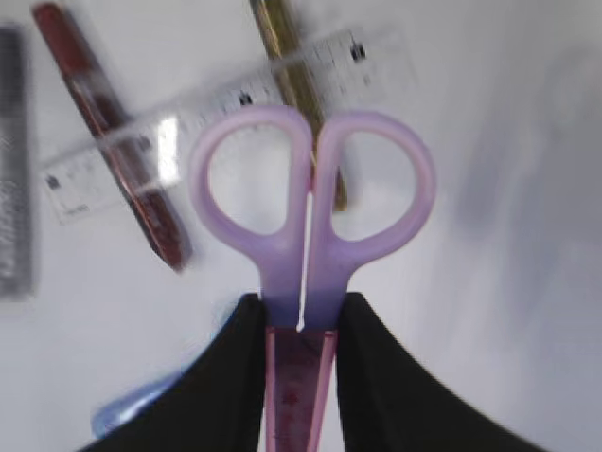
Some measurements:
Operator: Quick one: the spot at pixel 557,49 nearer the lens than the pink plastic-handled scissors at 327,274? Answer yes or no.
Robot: No
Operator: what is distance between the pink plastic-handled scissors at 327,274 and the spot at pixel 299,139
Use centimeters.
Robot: ~3.4 centimeters
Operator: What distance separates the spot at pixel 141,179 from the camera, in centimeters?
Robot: Around 21.7 centimeters.
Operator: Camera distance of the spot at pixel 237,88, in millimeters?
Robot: I'd say 201 millimeters.
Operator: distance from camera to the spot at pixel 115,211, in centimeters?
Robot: 23.4 centimeters, roughly.
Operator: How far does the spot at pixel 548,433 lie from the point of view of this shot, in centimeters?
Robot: 21.7 centimeters.
